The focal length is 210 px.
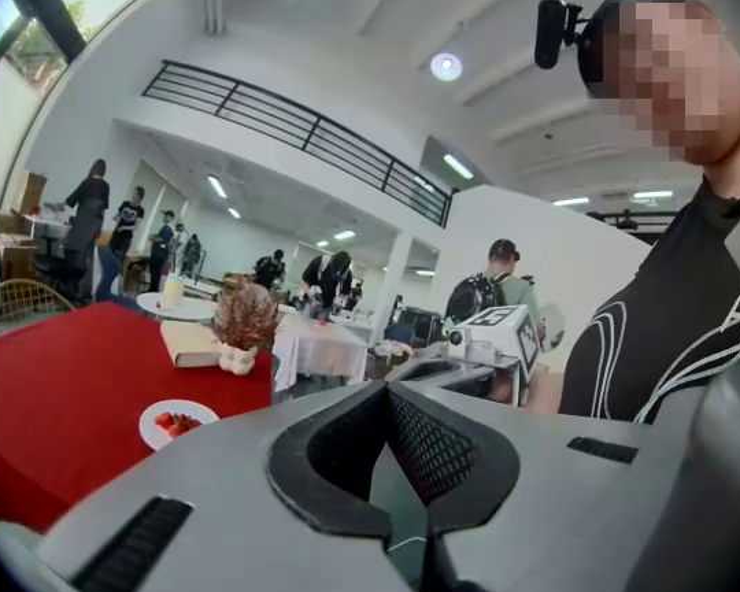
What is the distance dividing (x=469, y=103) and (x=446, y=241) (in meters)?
3.725

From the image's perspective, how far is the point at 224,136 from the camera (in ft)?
7.108

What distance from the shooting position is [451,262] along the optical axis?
3849 millimetres

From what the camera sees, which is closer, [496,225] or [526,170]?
[496,225]

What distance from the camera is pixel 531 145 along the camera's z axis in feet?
12.545

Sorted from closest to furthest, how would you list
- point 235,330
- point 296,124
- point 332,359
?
point 235,330
point 332,359
point 296,124

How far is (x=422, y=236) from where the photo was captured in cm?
396.3

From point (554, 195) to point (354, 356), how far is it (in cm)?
743.3

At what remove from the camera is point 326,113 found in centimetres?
283.3

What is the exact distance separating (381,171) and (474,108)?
3.358 meters

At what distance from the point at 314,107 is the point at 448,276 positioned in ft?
13.026

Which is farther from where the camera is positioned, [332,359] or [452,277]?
[452,277]

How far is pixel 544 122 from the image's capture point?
9.367ft

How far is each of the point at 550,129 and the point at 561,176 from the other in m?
1.653

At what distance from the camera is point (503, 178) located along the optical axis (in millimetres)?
4963

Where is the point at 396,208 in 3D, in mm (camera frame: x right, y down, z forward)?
(487, -1609, 3610)

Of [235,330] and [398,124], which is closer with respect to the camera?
[235,330]

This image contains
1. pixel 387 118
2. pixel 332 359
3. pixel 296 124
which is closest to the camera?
pixel 332 359

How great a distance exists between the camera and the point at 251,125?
2404 mm

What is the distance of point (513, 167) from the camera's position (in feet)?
16.382

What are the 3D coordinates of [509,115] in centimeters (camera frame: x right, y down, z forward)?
(340.6, -441.3, 340.4)

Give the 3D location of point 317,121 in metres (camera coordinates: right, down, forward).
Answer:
(-0.933, -2.934, 2.790)

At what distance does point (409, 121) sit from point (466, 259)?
3238 mm
